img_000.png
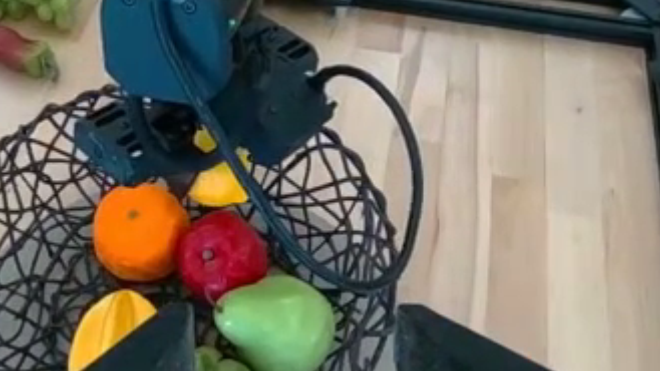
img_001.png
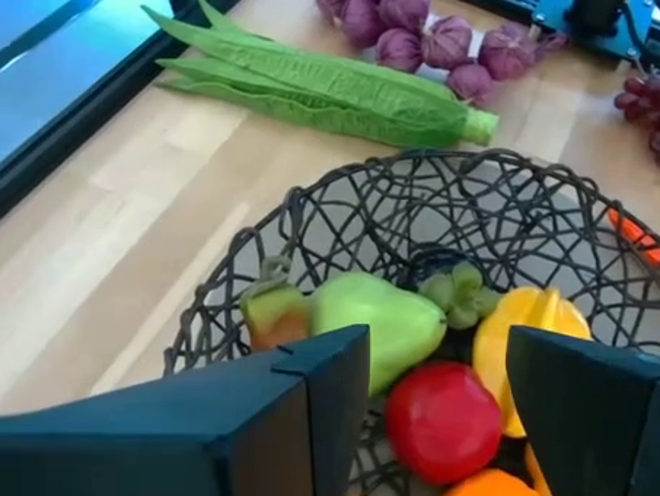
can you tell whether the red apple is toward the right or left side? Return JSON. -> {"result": "right"}
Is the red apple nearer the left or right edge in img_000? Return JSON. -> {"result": "left"}
